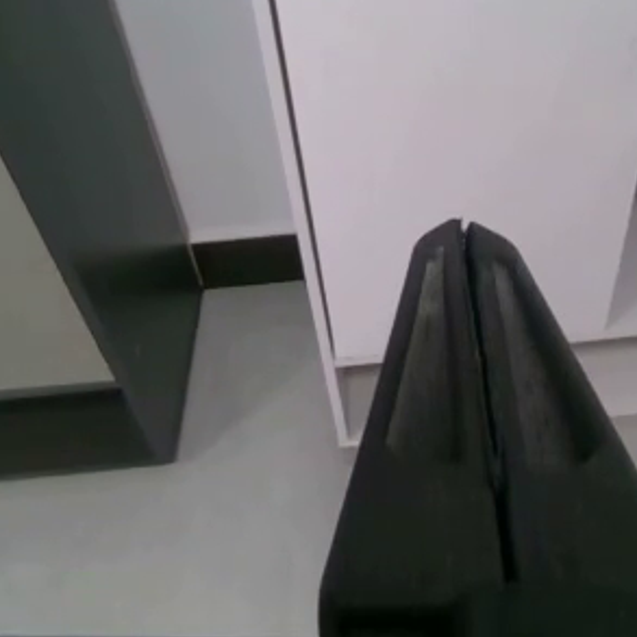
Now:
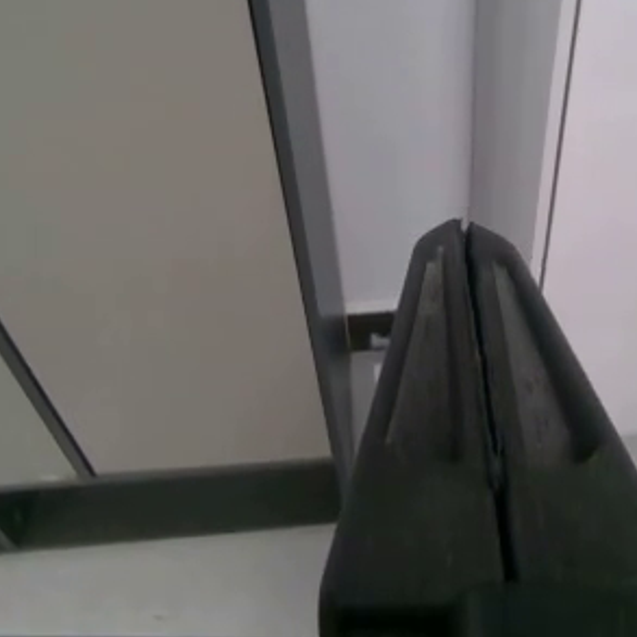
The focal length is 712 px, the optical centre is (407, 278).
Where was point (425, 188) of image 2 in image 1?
[251, 88]
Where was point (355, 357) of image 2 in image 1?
[208, 295]
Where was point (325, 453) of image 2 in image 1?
[105, 377]
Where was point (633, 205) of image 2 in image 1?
[384, 34]
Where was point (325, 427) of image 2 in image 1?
[93, 342]
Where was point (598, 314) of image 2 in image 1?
[382, 190]
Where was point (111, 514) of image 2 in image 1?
out of view
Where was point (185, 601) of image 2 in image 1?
out of view
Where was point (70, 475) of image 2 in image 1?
out of view
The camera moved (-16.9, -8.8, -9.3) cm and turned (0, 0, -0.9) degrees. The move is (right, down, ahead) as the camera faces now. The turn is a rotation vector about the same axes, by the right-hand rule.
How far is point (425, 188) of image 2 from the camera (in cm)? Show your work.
Match in image 1: (251, 88)
Lens distortion: small
With the camera's turn undone = (251, 88) rotated by (0, 0, 0.9) degrees = (254, 86)
Parallax in x = 254 - 425 = -171 px
Pixels from centre = 254 - 407 = -153 px
Depth = (focal length * move right - pixels from centre * move ahead) / parallax = (712 * (-16.9) - (-153) * (-9.3)) / (-171) = (-12032.8 - 1422.9) / (-171) = -13455.7 / (-171) = 78.7 cm
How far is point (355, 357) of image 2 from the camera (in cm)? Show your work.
Match in image 1: (208, 295)
Lens distortion: small
With the camera's turn undone = (208, 295) rotated by (0, 0, 0.9) degrees = (208, 292)
Parallax in x = 208 - 355 = -147 px
Pixels from centre = 208 - 407 = -199 px
Depth = (focal length * move right - pixels from centre * move ahead) / parallax = (712 * (-16.9) - (-199) * (-9.3)) / (-147) = (-12032.8 - 1850.7) / (-147) = -13883.5 / (-147) = 94.4 cm
